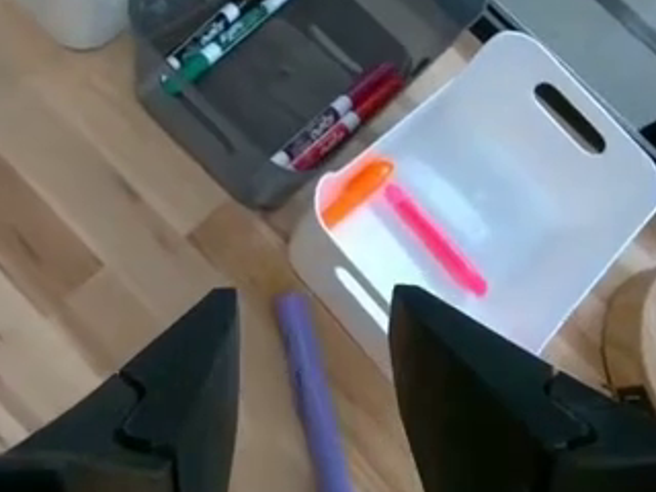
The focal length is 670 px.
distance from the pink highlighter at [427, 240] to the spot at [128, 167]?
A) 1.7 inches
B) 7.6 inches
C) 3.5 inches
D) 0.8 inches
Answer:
B
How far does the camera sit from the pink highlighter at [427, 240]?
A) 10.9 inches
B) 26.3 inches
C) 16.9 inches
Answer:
C
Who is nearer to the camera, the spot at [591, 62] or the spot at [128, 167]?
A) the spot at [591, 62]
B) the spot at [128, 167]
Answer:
B
